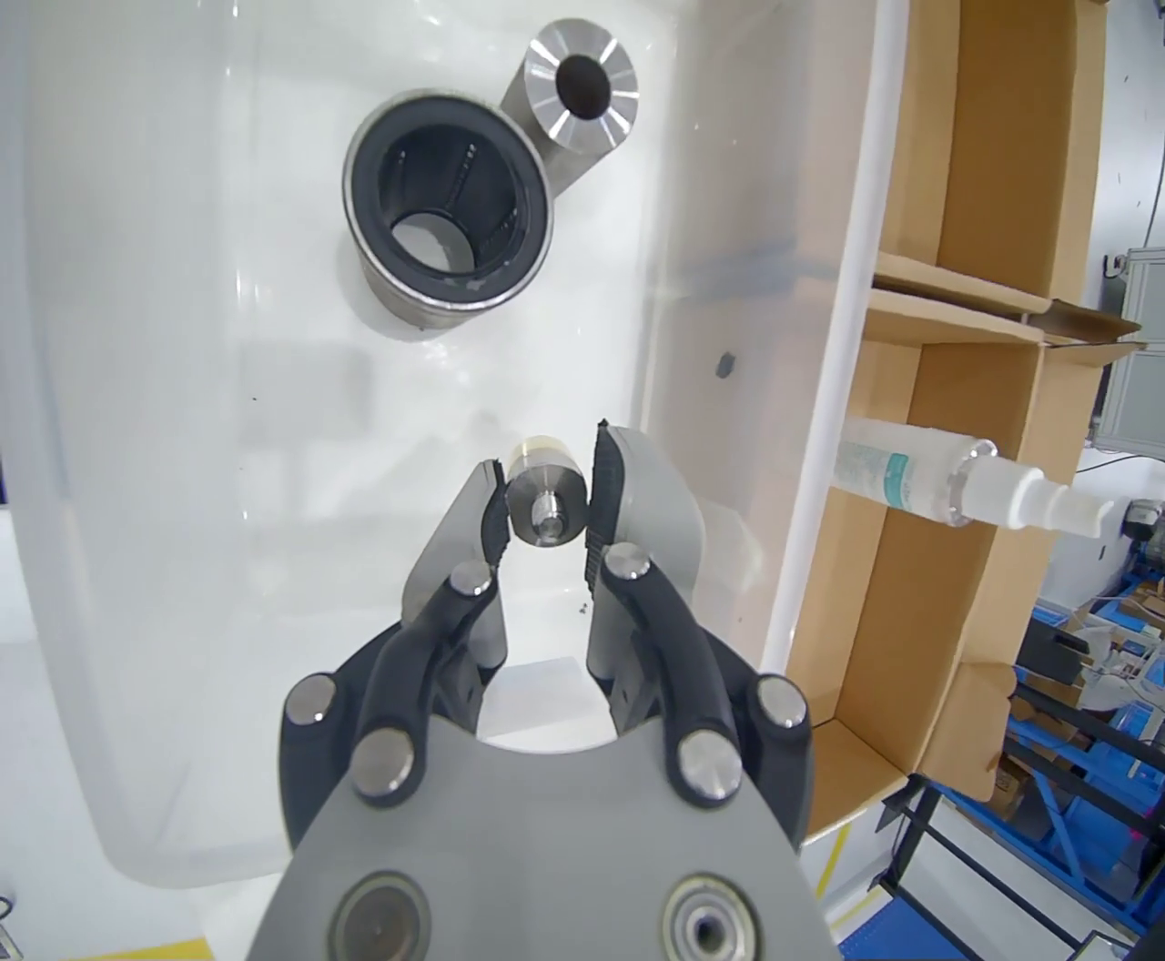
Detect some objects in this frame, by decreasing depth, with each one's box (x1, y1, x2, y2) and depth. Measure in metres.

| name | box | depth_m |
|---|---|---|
| cardboard box | [787, 290, 1137, 833] | 0.300 |
| clear plastic bin | [0, 0, 907, 886] | 0.160 |

